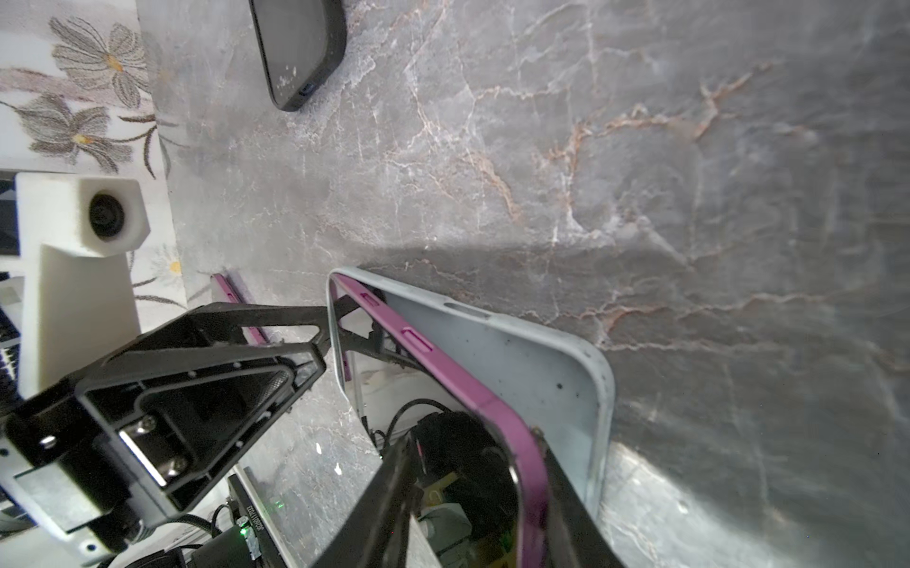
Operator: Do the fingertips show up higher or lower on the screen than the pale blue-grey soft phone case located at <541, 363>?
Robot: Lower.
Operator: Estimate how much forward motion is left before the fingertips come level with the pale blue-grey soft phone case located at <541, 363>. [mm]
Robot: About 21mm.
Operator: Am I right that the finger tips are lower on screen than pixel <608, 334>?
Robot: Yes.
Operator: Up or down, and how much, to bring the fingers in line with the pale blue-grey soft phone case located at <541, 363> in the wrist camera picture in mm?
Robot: Up 14mm.
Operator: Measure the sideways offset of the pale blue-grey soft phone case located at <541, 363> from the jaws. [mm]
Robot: Right 26mm.
